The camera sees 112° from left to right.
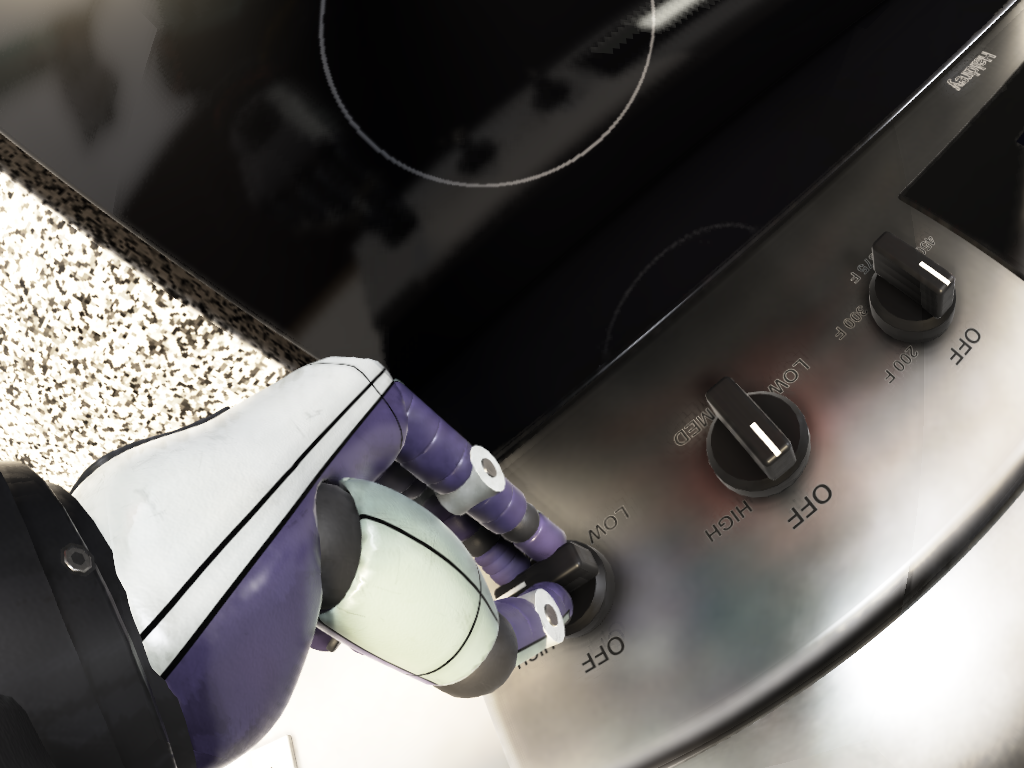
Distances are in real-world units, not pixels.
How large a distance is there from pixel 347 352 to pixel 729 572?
218 millimetres

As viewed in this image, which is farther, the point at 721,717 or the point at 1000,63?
the point at 1000,63

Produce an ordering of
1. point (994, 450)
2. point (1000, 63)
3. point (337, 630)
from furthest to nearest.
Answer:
point (1000, 63) > point (994, 450) > point (337, 630)

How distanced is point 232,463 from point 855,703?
262 millimetres

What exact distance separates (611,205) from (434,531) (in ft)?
0.775

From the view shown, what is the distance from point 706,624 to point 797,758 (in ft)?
0.405

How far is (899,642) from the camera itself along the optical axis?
17.5 centimetres

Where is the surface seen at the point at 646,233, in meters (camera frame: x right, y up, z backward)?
(0.071, 0.079, -0.262)

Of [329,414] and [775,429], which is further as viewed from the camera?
[775,429]

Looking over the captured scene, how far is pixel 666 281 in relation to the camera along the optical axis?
0.239m

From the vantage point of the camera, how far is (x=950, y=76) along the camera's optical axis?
6.74 inches

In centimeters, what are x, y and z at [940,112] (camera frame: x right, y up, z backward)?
(20.7, 13.1, -16.9)

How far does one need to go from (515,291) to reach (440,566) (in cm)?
22.3

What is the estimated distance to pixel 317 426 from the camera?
0.088 meters

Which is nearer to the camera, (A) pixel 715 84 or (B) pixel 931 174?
(B) pixel 931 174

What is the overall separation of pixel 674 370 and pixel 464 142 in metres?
0.141

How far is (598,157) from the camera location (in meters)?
0.255

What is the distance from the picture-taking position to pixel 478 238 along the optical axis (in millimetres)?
263

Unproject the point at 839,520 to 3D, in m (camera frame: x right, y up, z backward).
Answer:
(0.102, -0.043, -0.138)

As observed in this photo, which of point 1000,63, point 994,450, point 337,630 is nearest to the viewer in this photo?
point 337,630

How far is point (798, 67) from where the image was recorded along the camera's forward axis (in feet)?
0.830

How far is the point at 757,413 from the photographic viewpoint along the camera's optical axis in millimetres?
146

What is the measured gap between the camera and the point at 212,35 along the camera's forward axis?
155 mm
